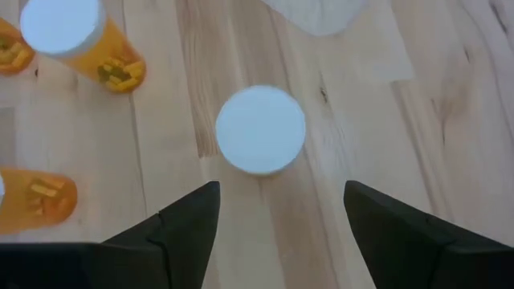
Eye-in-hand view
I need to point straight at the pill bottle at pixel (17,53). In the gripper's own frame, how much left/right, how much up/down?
left: 8.0 inches, up: 2.1 inches
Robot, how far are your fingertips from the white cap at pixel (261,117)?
1.6 inches
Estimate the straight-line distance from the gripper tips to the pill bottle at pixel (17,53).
9.5 inches
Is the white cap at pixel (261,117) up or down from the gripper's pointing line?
up
